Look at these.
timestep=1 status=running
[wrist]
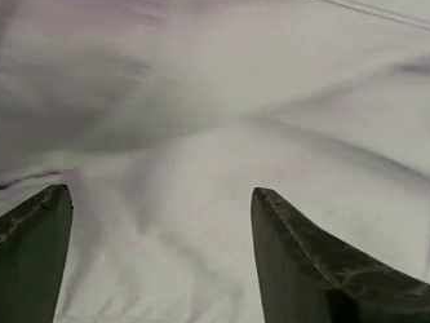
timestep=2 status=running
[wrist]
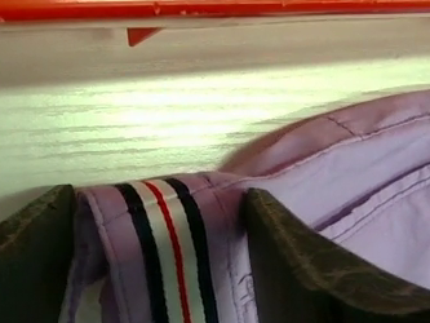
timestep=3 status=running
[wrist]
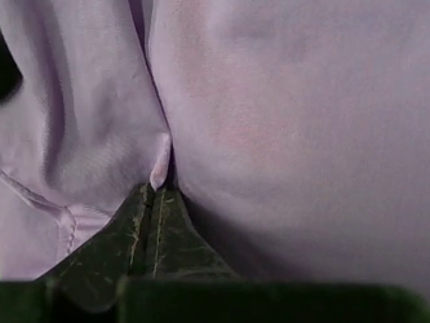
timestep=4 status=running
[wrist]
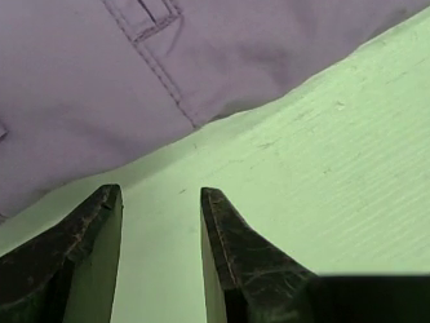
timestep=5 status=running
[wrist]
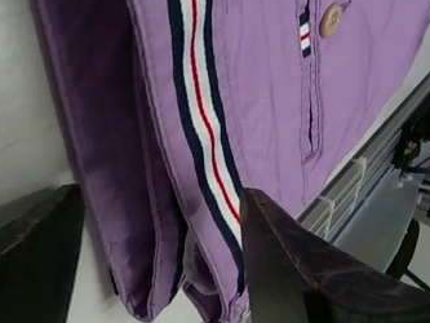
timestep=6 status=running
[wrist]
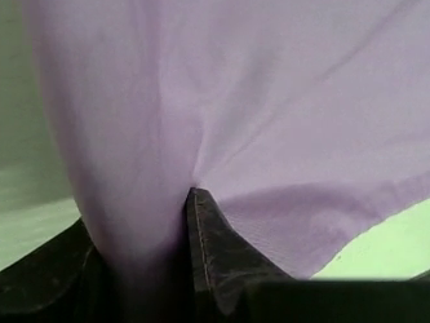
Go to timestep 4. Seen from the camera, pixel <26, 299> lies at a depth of 6.6 cm.
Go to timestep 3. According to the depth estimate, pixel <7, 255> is 17.8 cm from the camera.
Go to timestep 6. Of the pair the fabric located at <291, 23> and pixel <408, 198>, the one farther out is pixel <408, 198>.
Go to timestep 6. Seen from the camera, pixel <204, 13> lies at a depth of 14.4 cm.
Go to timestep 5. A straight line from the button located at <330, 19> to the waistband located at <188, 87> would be 11.4 cm long.
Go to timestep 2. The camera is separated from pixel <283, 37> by 18.2 cm.
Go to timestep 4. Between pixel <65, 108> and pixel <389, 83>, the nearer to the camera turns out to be pixel <65, 108>.
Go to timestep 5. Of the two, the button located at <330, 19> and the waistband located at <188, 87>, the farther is the button.
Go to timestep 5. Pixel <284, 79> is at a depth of 21.2 cm.
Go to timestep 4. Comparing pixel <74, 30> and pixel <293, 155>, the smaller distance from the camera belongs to pixel <74, 30>.
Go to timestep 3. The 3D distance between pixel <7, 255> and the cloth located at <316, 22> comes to 13.4 cm.
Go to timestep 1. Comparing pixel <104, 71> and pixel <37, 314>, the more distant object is pixel <104, 71>.
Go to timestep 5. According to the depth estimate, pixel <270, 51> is 19.4 cm from the camera.
